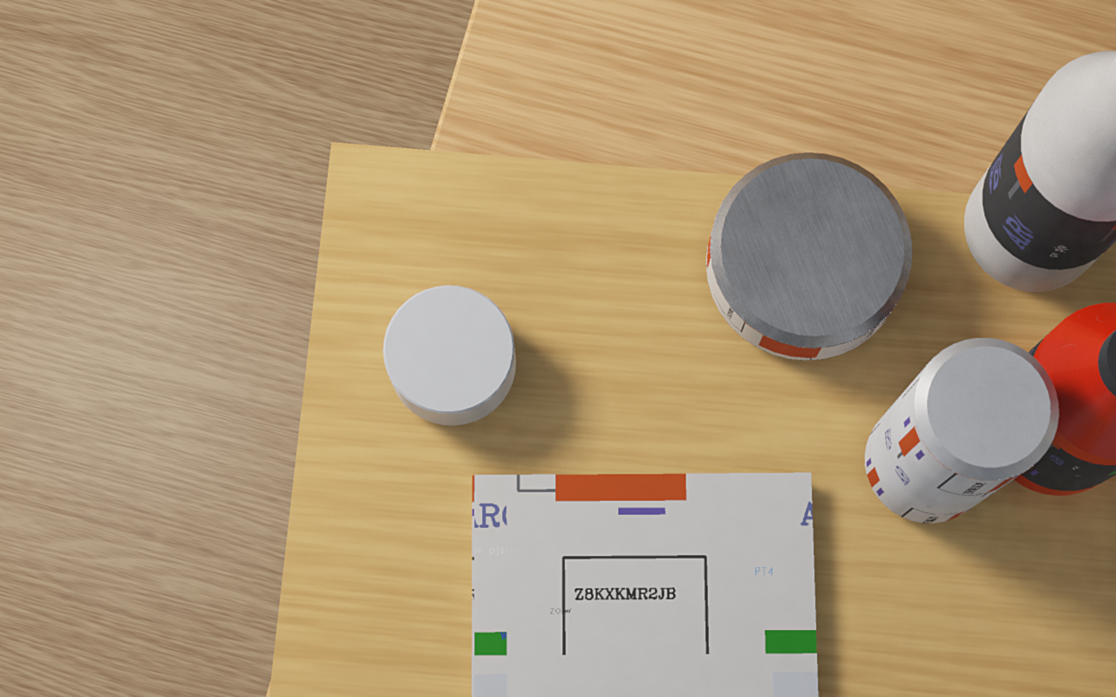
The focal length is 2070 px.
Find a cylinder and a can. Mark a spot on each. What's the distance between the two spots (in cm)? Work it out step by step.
Cylinder: pixel (450, 355), depth ≈ 86.3 cm
Can: pixel (808, 256), depth ≈ 86.7 cm
Gap in the image plane ≈ 15.5 cm
Depth gap = 86.7 − 86.3 = 0.4 cm
Total distance = √(gap in the image plane² + depth gap²) = √(15.5² + 0.4²) = 15.5 cm
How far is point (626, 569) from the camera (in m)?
0.87
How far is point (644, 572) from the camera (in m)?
0.86
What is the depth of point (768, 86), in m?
0.92
